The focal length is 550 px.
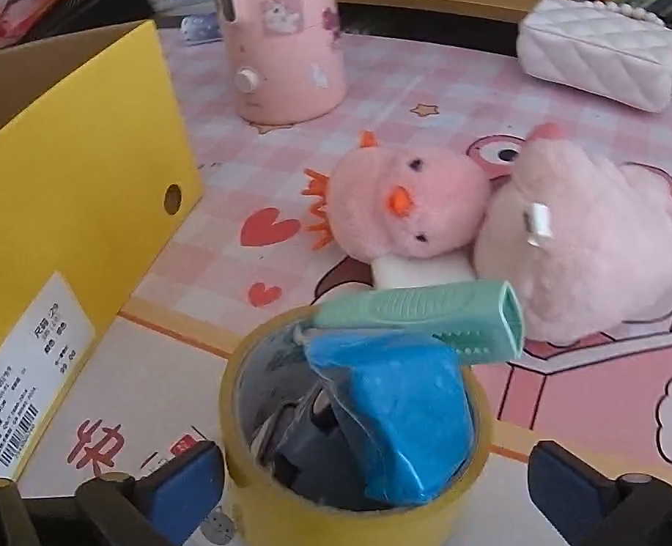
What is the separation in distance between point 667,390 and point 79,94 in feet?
0.94

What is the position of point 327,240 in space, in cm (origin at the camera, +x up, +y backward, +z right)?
(1.7, -28.6, -0.4)

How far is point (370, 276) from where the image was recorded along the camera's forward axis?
263 mm

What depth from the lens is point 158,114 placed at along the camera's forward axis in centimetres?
27.5

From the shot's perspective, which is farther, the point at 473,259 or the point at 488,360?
the point at 473,259

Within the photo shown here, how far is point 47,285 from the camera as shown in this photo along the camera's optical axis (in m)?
0.22

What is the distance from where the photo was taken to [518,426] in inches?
7.73

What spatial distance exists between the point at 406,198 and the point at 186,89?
1.080 feet

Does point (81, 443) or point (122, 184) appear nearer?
point (81, 443)

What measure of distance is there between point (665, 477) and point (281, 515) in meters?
0.15

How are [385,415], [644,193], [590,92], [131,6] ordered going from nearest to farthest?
1. [385,415]
2. [644,193]
3. [590,92]
4. [131,6]

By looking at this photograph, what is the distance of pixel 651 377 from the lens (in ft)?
0.66

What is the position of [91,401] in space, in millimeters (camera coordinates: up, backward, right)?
(-57, -230, -114)

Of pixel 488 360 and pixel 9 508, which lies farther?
pixel 488 360

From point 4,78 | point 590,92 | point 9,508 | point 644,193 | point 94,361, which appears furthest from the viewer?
point 590,92

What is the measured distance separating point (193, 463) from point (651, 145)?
1.157ft

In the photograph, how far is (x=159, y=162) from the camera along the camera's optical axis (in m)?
0.28

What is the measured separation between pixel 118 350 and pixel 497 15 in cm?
42.1

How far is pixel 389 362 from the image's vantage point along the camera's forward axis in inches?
4.82

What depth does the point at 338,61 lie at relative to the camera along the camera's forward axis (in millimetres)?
378

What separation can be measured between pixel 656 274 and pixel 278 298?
0.17 m

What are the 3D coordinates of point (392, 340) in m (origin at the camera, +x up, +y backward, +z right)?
(-0.016, -0.129, 0.013)

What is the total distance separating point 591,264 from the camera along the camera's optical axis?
17.5 cm
